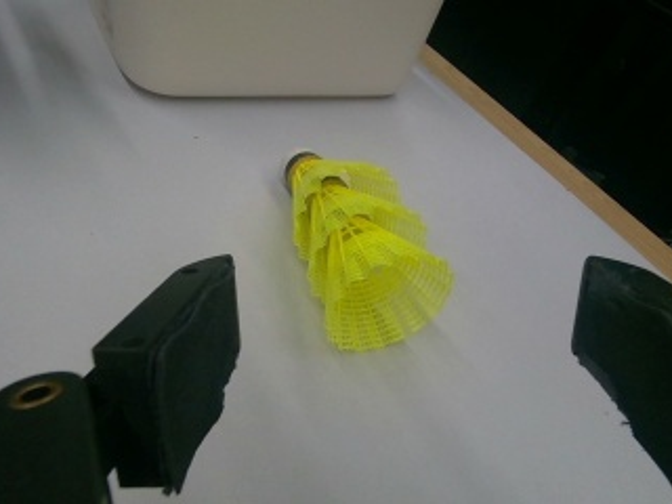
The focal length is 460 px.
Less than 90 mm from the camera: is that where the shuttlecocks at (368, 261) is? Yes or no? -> No
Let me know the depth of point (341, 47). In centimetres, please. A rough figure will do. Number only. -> 34
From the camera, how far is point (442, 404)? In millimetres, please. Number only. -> 218
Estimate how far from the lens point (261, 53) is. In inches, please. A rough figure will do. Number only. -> 13
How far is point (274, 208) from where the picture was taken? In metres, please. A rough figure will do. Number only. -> 0.28
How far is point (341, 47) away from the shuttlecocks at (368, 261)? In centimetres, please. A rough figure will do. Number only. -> 21
